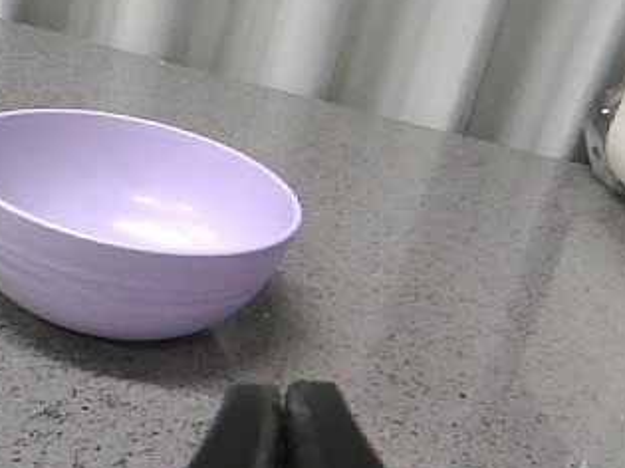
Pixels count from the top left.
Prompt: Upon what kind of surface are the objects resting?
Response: A speckled grey countertop

Prompt: How far does the camera sit from the bowl near (127, 219) (cm)? No need to be exact.
Response: Roughly 44 cm from the viewpoint.

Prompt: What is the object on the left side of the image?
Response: A light purple bowl

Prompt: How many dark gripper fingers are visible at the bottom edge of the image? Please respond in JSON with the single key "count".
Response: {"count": 2}

